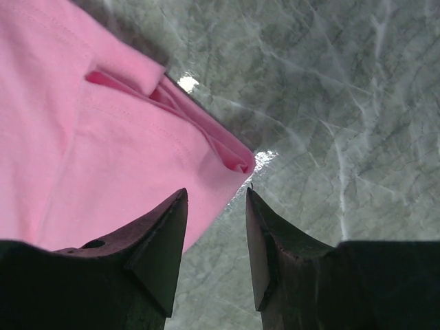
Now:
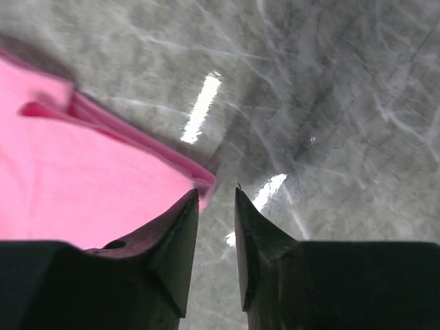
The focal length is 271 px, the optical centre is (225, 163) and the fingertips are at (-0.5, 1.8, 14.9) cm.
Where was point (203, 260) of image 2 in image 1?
[242, 253]
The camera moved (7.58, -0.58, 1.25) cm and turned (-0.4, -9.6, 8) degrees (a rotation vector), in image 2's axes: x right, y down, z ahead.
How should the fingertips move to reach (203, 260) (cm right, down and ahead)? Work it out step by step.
Same point in image 1: (242, 253)
Lens distortion: small
With the camera's turn undone = (242, 253) rotated by (0.4, 9.6, -8) degrees = (301, 247)
Parallax in x = 301 - 203 = 98 px
Pixels from centre = 301 - 225 = 76 px
Depth = (focal length · move right - pixels from centre · move ahead) / parallax = (271 · 7.58 - 76 · 1.25) / 98 = (2054.18 - 95) / 98 = 1959.18 / 98 = 20.0 cm
Right of the camera = (x - centre x) · depth / focal length = (203 - 225) · 20.0 / 271 = -1.6 cm
Down from the camera = (y - centre y) · depth / focal length = (260 - 163) · 20.0 / 271 = 7.2 cm
From the fingertips = (right, down, depth) - fingertips = (-1.6, 7.2, 20.0) - (-0.5, 1.8, 14.9) = (-1.1, 5.4, 5.1) cm
Between the fingers? no
